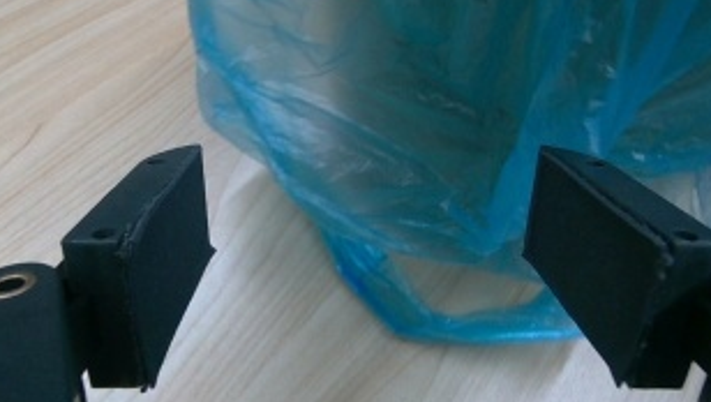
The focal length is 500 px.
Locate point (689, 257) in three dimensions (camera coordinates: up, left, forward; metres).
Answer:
(-0.008, -0.047, 0.074)

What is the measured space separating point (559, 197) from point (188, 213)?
0.234 ft

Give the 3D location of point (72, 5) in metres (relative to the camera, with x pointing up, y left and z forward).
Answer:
(0.129, 0.187, 0.315)

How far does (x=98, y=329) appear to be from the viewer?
7.3 cm

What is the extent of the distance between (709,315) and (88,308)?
89 mm

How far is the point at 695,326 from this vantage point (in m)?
0.077

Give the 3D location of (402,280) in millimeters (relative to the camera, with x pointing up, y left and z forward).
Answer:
(-35, -20, 224)

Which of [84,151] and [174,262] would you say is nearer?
[174,262]

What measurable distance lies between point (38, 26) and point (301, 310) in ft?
0.831

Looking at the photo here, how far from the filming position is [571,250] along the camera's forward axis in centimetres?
9.5

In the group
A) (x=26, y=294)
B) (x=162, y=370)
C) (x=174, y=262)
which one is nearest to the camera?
(x=26, y=294)

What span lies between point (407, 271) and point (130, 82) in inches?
7.50

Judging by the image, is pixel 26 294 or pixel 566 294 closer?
pixel 26 294

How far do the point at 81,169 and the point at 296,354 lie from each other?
5.66 inches

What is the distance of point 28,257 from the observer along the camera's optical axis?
0.218 m

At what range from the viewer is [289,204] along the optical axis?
0.242 meters

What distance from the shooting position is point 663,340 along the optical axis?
0.079m

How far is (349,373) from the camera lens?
202mm

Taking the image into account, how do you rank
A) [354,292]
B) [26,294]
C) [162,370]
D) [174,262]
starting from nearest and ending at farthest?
[26,294] → [174,262] → [162,370] → [354,292]

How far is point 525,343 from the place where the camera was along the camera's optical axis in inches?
8.41

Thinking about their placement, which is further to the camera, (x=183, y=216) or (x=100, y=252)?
(x=183, y=216)

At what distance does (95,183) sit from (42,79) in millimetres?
88

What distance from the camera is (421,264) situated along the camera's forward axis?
0.229m
